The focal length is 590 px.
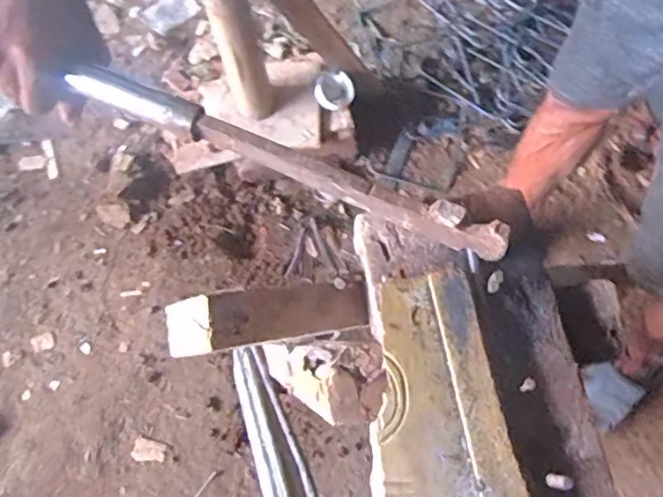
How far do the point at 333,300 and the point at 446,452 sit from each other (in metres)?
0.124

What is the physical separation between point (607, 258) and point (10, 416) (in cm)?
122.5

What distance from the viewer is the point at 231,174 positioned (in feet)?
4.119

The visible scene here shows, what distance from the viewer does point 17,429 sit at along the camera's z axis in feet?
3.480

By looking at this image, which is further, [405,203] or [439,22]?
[439,22]

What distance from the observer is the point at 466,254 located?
1.244 ft

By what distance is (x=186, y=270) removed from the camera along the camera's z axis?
1.192 meters

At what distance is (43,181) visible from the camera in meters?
1.285

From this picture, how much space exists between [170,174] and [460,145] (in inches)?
25.04

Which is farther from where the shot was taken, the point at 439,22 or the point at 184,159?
the point at 439,22

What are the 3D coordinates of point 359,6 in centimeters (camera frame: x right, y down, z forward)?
(7.0, -61.1, 149.2)

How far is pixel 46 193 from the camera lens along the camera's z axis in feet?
4.171

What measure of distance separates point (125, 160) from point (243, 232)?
310 mm

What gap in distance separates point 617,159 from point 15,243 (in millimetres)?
1312

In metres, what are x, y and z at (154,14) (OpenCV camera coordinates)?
(-0.430, -0.570, 1.435)

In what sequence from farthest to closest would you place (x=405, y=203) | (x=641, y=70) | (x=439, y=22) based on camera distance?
(x=439, y=22) → (x=405, y=203) → (x=641, y=70)

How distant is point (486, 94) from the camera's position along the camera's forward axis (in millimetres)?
1352

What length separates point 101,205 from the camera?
48.92 inches

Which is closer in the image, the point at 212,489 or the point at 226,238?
the point at 212,489

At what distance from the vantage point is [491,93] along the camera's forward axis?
1351mm

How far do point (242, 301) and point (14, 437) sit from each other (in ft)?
2.998

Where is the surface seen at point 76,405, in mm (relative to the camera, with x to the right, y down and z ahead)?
(-464, 286, 1071)

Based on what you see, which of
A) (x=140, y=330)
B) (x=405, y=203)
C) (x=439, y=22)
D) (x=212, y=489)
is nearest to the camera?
(x=212, y=489)
